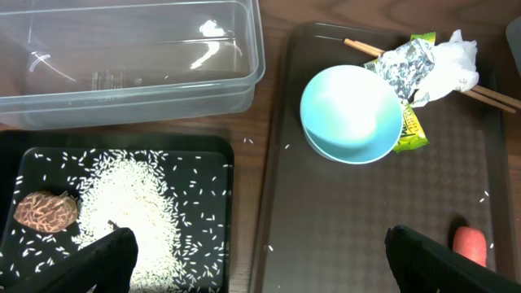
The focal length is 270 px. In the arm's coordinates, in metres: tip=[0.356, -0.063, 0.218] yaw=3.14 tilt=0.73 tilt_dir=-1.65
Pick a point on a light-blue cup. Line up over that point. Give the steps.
Light-blue cup: pixel (352, 118)
Where the gripper would land: (248, 227)
Error right in the image ≈ 0.132 m
Error up in the image ≈ 0.137 m
Image right, in the arm's axes = (cos(yaw), sin(yaw)) = (cos(3.14), sin(3.14)) = (-1.000, 0.002)
Image up, in the arm's axes = (-sin(yaw), cos(yaw)) = (-0.002, -1.000)
Move = error right × image right + error up × image up = 0.132 × (-1.000, 0.002) + 0.137 × (-0.002, -1.000) = (-0.132, -0.137) m
New position = tip + move = (0.356, -0.063) + (-0.132, -0.137) = (0.224, -0.200) m
Distance to move = √((-0.132)² + (-0.137)²) = 0.190 m
Lined up before moving (within 0.02 m)? 0.190 ≥ 0.02, so no
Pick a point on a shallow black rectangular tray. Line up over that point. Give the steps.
Shallow black rectangular tray: pixel (22, 143)
Where the gripper would land: (248, 227)
Error right in the image ≈ -0.271 m
Error up in the image ≈ 0.093 m
Image right, in the arm's axes = (cos(yaw), sin(yaw)) = (cos(3.14), sin(3.14)) = (-1.000, 0.002)
Image up, in the arm's axes = (-sin(yaw), cos(yaw)) = (-0.002, -1.000)
Move = error right × image right + error up × image up = -0.271 × (-1.000, 0.002) + 0.093 × (-0.002, -1.000) = (0.271, -0.094) m
New position = tip + move = (0.356, -0.063) + (0.271, -0.094) = (0.627, -0.157) m
Distance to move = √(0.271² + (-0.094)²) = 0.287 m
Lined up before moving (within 0.02 m)? 0.287 ≥ 0.02, so no
